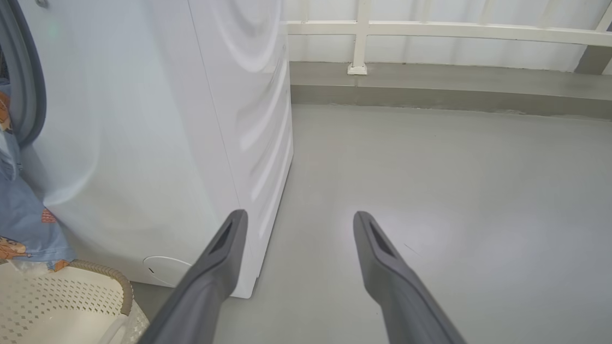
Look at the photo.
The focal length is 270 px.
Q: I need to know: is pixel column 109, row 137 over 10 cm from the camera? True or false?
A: true
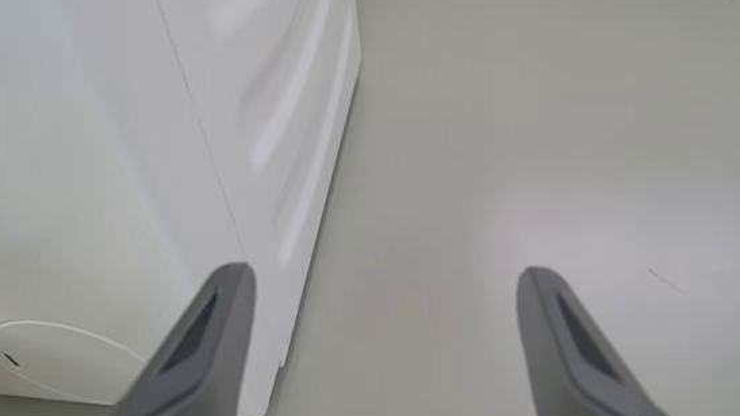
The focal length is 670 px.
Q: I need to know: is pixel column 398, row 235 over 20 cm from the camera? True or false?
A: true
